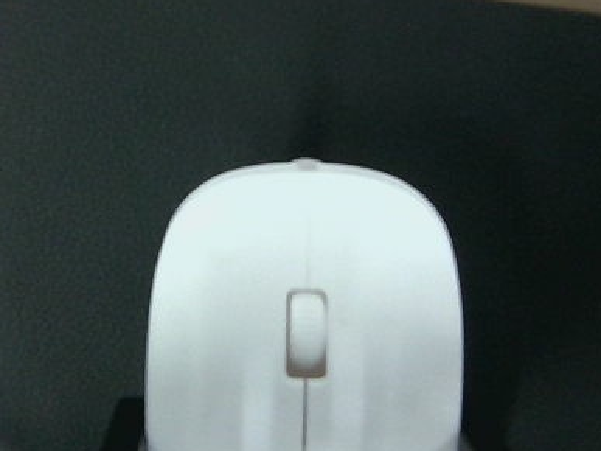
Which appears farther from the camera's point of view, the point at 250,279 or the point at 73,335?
the point at 73,335

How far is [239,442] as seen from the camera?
14.4 centimetres

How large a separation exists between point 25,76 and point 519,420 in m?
0.145

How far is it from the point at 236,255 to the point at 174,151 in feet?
0.130

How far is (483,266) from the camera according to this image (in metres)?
0.176

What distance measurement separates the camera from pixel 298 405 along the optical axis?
0.471 ft

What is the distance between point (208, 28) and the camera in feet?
0.523

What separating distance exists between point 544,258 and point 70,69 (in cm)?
12.0

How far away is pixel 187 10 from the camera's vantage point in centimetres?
15.8

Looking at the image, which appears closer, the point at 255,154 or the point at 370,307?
the point at 370,307

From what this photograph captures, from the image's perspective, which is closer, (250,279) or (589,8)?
(250,279)

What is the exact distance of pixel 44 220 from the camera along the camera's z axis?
16.8 centimetres

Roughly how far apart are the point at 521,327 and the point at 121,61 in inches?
4.49

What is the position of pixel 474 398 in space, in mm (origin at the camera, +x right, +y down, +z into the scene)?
(42, 42, 184)

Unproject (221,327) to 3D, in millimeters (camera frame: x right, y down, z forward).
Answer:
(-15, 20, 140)

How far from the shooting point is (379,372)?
14.4 centimetres

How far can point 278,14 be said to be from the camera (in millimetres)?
159

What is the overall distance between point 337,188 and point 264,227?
16mm

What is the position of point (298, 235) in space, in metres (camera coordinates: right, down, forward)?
(0.000, 0.002, 0.140)

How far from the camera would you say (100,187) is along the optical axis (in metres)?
0.167

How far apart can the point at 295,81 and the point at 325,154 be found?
0.060 ft
